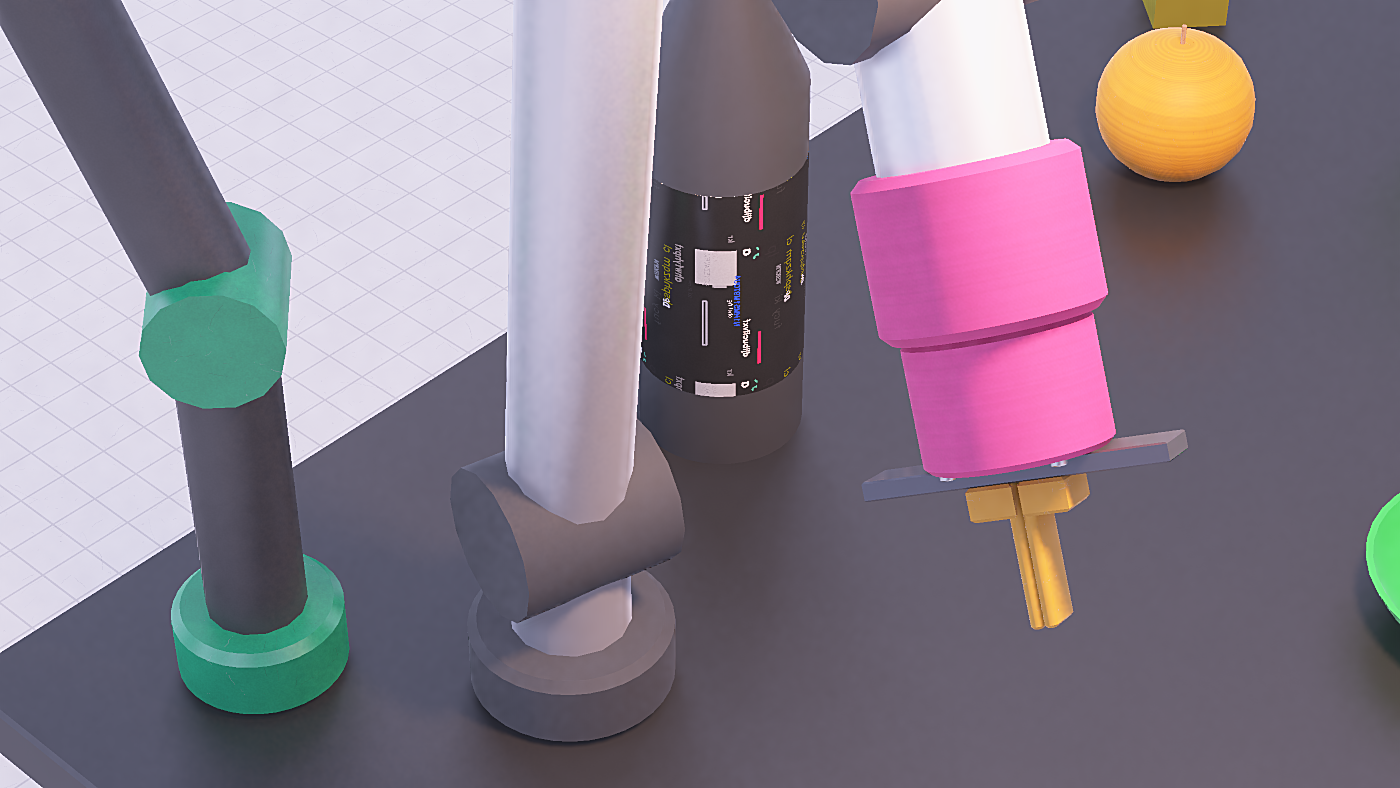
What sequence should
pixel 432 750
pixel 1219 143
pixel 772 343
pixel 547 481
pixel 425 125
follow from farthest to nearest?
pixel 425 125 → pixel 1219 143 → pixel 772 343 → pixel 432 750 → pixel 547 481

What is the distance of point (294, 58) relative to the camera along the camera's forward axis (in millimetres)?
2959

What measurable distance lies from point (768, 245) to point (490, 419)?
177 mm

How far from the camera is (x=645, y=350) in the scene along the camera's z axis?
131.8cm

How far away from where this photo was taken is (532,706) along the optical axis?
118.3 centimetres

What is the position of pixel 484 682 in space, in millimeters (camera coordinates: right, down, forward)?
(-89, 119, 1196)

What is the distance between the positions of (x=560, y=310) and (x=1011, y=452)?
10.93 inches

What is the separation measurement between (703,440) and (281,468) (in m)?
0.239

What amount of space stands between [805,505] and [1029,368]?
498mm

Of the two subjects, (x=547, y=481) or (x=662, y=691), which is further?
(x=662, y=691)

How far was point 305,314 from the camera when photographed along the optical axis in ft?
8.633

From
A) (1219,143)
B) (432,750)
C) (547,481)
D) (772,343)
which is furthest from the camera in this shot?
(1219,143)

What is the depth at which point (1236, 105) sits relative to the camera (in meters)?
1.462

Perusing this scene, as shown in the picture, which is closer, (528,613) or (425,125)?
(528,613)

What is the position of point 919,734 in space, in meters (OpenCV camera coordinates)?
(0.091, 0.141, 1.201)

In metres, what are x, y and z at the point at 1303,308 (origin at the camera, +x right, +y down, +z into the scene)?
(0.295, -0.042, 1.422)

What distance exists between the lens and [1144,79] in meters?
1.460

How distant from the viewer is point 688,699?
1.216 metres

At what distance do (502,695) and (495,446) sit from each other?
18.3 cm

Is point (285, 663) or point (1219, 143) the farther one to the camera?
point (1219, 143)

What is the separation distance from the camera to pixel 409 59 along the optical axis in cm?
295.7

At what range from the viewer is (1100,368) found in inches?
32.93

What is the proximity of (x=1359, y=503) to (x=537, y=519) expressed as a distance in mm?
403
